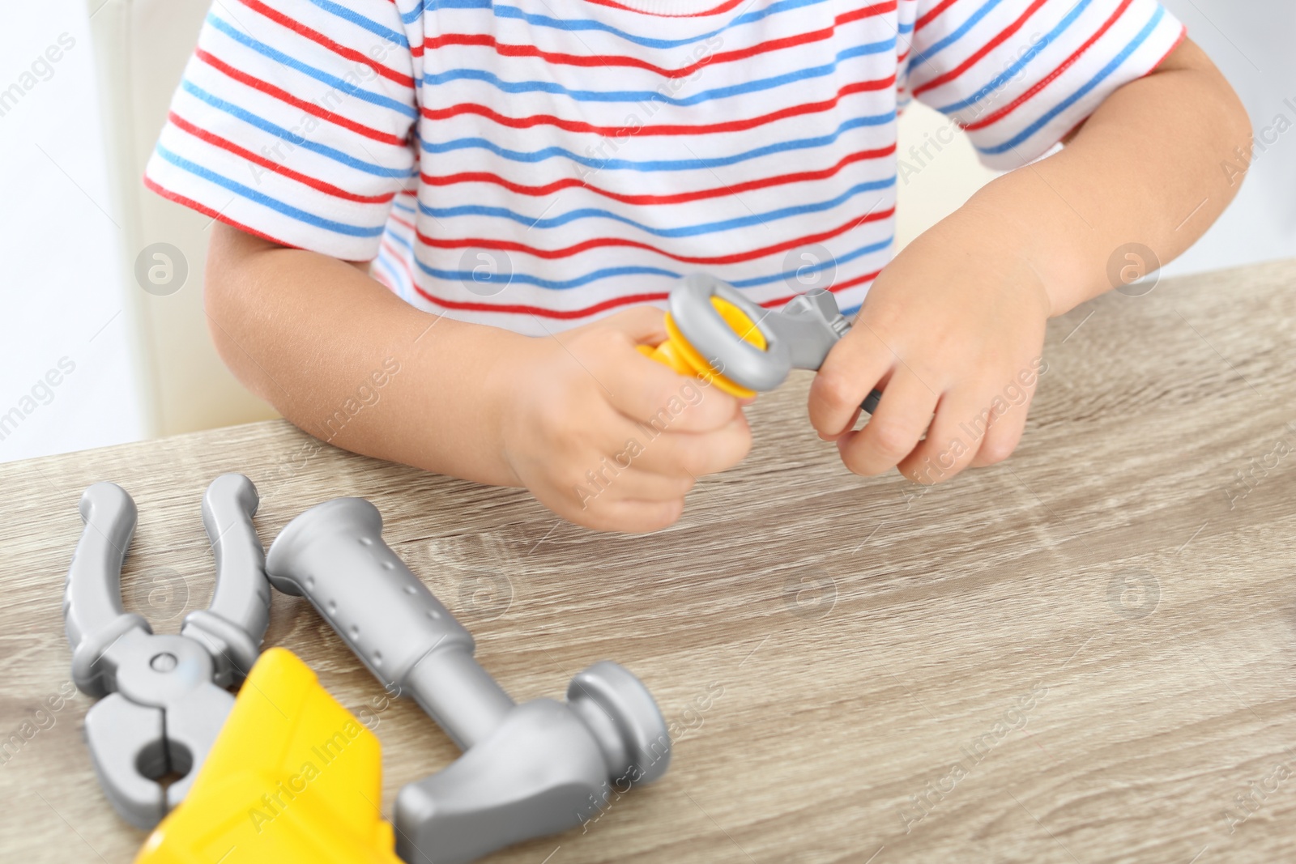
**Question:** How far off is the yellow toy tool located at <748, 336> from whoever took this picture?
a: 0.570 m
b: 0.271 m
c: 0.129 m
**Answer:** a: 0.570 m

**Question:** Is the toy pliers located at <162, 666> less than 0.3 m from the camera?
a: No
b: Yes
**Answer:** a: No

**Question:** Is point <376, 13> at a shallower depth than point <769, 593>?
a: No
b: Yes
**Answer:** a: No

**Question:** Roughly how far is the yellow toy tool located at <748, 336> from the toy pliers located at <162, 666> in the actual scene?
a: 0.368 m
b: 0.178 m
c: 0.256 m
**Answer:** c: 0.256 m

